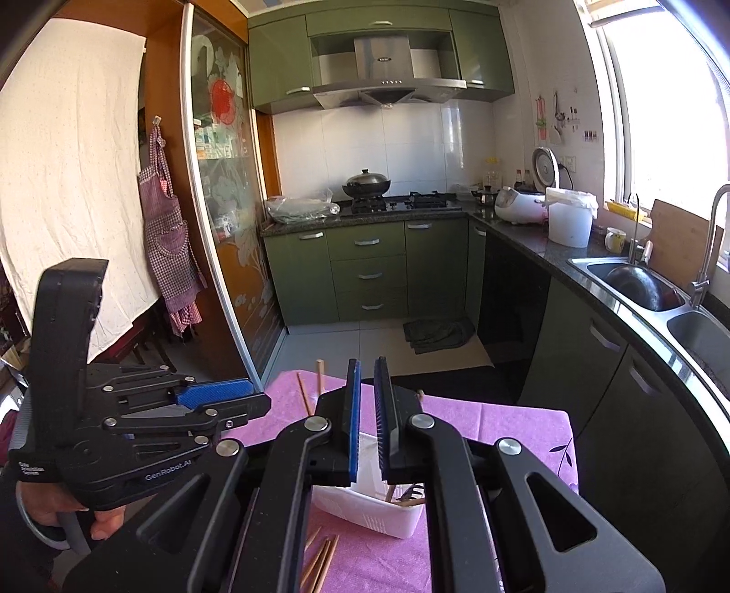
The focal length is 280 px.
Q1. So how far away from us is the point at column 376, row 111 in this picture? Use a full sentence.
A1. The camera is separated from the point at column 376, row 111 by 5.8 feet.

Q2. Give the 3D distance separating the point at column 227, row 227 and the point at column 376, row 111. Use a full sentence.
A2. Measured in 3D, the distance from the point at column 227, row 227 to the point at column 376, row 111 is 4.6 feet.

Q3. Is it the point at column 323, row 175 or the point at column 141, row 392 that's closer to the camera? Use a full sentence.
A3. Between the point at column 323, row 175 and the point at column 141, row 392, the lens is nearest to the point at column 141, row 392.

Q4. nearer the camera? the point at column 223, row 344 or the point at column 171, row 278
Use a full sentence.
A4. Of the point at column 223, row 344 and the point at column 171, row 278, the camera is closer to the point at column 171, row 278.

Q5. I need to know if the point at column 227, row 227 is closer than 7.1 feet to the camera.
A5. yes

Q6. Looking at this photo, what's the depth of the point at column 451, row 123? Use a full sentence.
A6. The distance from the camera to the point at column 451, row 123 is 5.8 feet.

